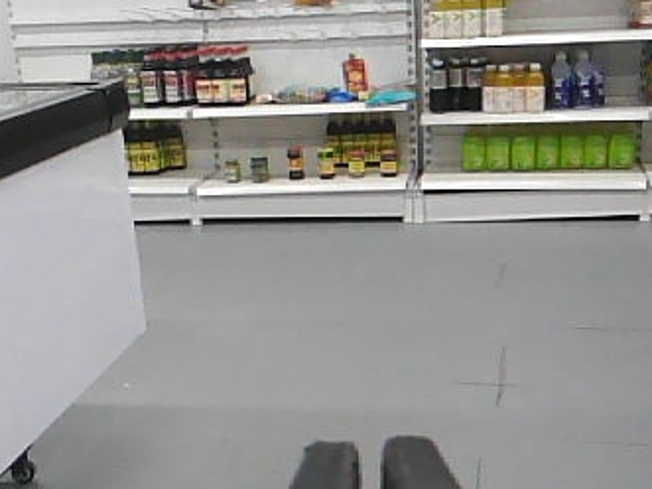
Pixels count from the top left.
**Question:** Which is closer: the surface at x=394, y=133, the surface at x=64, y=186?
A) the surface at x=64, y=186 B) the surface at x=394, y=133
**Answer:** A)

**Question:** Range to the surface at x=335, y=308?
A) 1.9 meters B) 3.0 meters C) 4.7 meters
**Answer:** B)

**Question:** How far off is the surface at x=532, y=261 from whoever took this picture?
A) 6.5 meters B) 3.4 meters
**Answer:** B)

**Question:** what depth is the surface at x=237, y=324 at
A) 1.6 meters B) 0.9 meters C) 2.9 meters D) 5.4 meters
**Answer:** C)

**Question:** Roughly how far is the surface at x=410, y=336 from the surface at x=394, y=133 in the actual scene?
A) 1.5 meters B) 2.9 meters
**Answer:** A)

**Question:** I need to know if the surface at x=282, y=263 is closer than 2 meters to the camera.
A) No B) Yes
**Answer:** A)

